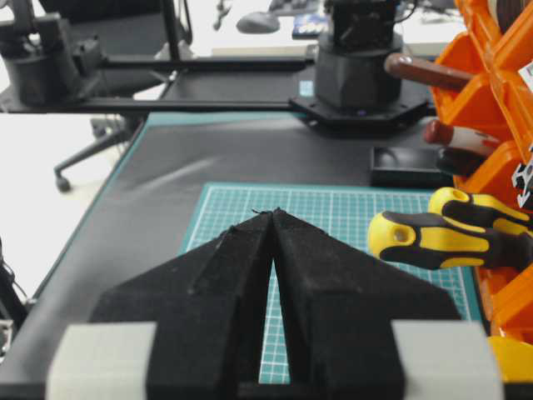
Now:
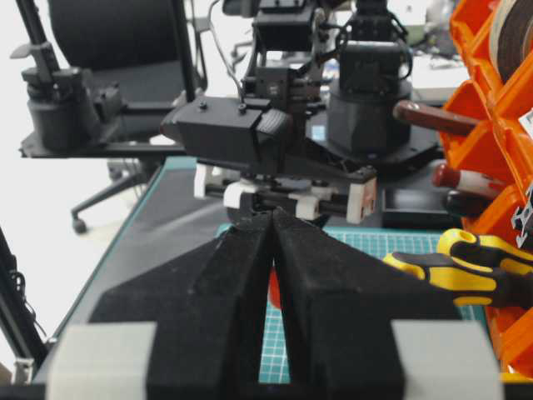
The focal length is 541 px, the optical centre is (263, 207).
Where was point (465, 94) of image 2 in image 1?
[459, 47]
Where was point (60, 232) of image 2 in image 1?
[43, 192]
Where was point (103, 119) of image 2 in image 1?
[83, 73]
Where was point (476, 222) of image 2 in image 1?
[469, 181]
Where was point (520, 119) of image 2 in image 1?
[519, 71]
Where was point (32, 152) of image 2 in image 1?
[8, 108]
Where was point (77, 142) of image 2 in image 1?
[54, 96]
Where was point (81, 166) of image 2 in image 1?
[63, 123]
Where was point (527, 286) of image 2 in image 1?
[521, 246]
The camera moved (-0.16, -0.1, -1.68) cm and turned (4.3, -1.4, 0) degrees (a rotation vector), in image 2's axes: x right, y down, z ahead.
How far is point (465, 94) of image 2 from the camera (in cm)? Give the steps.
In image 1: (459, 47)
Lens distortion: small
Corrected for the turn = (459, 47) rotated by (-4.3, 1.4, 0) degrees = (470, 89)
Parallax in x = 470 - 465 = 5 px, too small to triangulate
Depth by eye ≈ 51.9 cm
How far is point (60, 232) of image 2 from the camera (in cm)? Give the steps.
In image 1: (43, 192)
Lens distortion: small
Corrected for the turn = (43, 192) rotated by (-4.3, 1.4, 0) degrees = (58, 233)
Parallax in x = 58 - 60 = -2 px, too small to triangulate
Depth by eye ≈ 193.2 cm
